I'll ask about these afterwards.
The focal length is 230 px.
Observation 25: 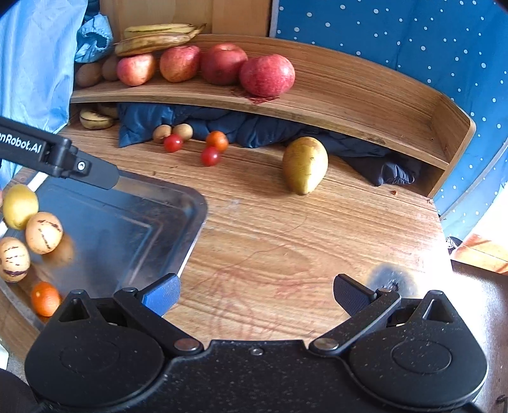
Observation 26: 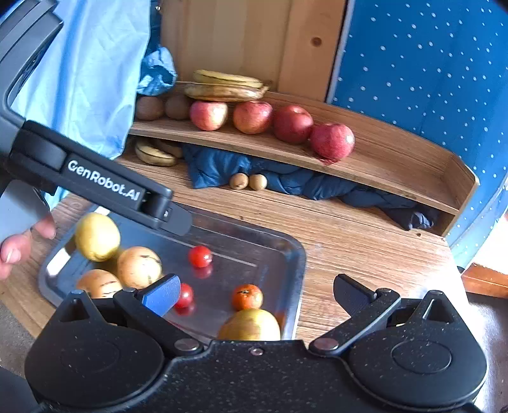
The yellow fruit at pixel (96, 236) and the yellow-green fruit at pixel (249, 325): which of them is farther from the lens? The yellow fruit
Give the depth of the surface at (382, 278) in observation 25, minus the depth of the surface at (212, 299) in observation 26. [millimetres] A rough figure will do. -33mm
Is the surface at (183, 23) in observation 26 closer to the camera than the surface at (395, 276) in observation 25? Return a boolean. False
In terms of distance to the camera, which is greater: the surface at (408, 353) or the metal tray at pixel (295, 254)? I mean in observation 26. The metal tray at pixel (295, 254)
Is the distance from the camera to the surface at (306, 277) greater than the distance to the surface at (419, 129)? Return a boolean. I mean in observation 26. False
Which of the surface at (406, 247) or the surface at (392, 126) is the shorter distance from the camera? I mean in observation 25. The surface at (406, 247)
